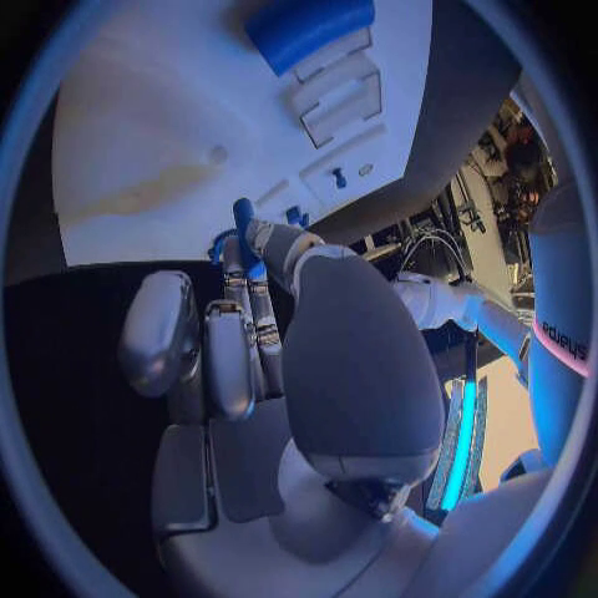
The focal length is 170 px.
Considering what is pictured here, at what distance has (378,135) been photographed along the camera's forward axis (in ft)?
0.480

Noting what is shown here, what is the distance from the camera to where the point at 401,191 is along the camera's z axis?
1.044 feet

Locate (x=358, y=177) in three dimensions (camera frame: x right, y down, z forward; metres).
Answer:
(0.096, -0.147, 0.220)

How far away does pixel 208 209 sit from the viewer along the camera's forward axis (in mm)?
171

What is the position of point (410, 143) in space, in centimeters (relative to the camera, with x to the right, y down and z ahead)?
(16.5, -17.7, 16.7)

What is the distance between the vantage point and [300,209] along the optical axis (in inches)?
10.15

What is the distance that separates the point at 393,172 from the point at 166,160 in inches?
12.58

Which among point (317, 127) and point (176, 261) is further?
point (176, 261)

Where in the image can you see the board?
[188, 112]

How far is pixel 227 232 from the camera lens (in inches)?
9.27

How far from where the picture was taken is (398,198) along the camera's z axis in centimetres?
35.4

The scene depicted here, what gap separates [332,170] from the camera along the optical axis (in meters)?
0.187

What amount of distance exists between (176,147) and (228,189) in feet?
0.243

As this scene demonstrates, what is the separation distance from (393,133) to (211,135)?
0.661 ft

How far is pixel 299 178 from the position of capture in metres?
0.188

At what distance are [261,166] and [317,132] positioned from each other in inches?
2.52

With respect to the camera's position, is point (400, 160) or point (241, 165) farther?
point (400, 160)

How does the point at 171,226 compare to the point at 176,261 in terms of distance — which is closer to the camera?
the point at 171,226
